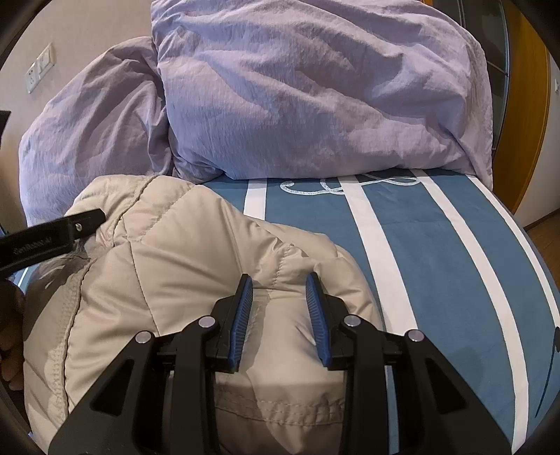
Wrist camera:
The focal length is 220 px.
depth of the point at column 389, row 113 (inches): 9.8
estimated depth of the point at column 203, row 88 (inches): 8.9
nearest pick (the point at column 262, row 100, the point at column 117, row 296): point at column 117, row 296
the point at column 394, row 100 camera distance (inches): 9.1
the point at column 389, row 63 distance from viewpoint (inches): 7.9
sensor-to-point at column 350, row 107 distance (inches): 9.4
